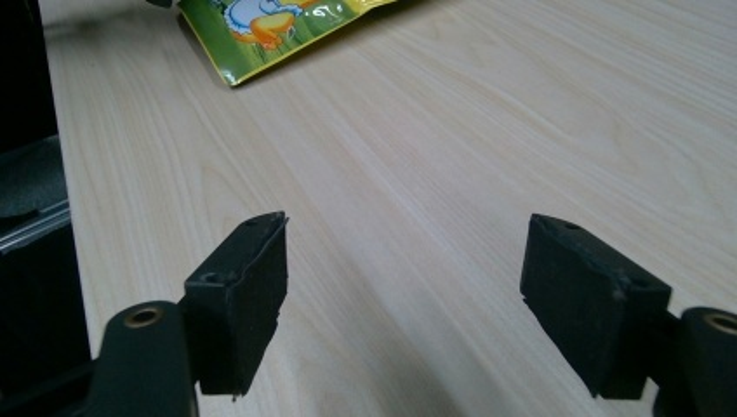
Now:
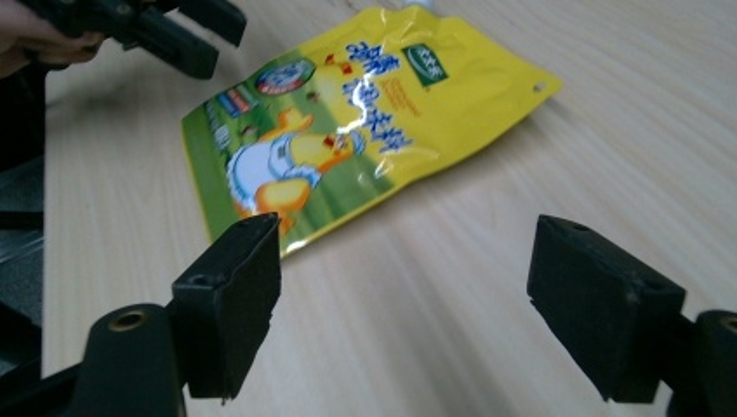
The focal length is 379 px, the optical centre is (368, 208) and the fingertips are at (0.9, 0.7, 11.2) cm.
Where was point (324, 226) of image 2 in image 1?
[306, 42]
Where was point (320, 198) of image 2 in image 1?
[303, 24]
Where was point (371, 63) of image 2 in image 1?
out of view
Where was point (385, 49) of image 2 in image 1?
out of view
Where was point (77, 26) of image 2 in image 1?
out of view
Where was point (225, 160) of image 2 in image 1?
[221, 9]
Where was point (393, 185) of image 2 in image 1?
[356, 13]
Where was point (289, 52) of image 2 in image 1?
out of view
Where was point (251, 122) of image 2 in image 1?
out of view
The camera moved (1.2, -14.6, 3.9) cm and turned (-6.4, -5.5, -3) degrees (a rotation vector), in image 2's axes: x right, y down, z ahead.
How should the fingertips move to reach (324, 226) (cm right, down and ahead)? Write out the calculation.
Match in image 1: (306, 42)
Lens distortion: small
Corrected for the turn = (306, 42) rotated by (6.4, 5.5, 3) degrees = (351, -12)
Shift in y = -12 - 226 = -238 px
Pixels from centre = -12 - 208 = -220 px
Depth = (focal length * move down - pixels from centre * move ahead) / shift = (379 * (-14.6) - (-220) * 3.9) / (-238) = (-5533.4 - (-858)) / (-238) = -4675.4 / (-238) = 19.6 cm
Right of the camera = (x - centre x) * depth / focal length = (324 - 368) * 19.6 / 379 = -2.3 cm
Down from the camera = (y - centre y) * depth / focal length = (226 - 208) * 19.6 / 379 = 0.9 cm
From the fingertips = (right, down, depth) - fingertips = (-2.3, 0.9, 19.6) - (0.9, 0.7, 11.2) = (-3.2, 0.2, 8.4) cm
Between the fingers? no
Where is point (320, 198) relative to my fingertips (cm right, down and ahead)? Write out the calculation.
Match in image 1: (303, 24)
Lens distortion: small
Corrected for the turn = (303, 24) rotated by (6.4, 5.5, 3) degrees = (348, -32)
Shift in y = -32 - 198 = -230 px
Pixels from centre = -32 - 208 = -240 px
Depth = (focal length * move down - pixels from centre * move ahead) / shift = (379 * (-14.6) - (-240) * 3.9) / (-230) = (-5533.4 - (-936)) / (-230) = -4597.4 / (-230) = 20.0 cm
Right of the camera = (x - centre x) * depth / focal length = (320 - 368) * 20.0 / 379 = -2.5 cm
Down from the camera = (y - centre y) * depth / focal length = (198 - 208) * 20.0 / 379 = -0.5 cm
From the fingertips = (right, down, depth) - fingertips = (-2.5, -0.5, 20.0) - (0.9, 0.7, 11.2) = (-3.4, -1.2, 8.8) cm
Between the fingers? no
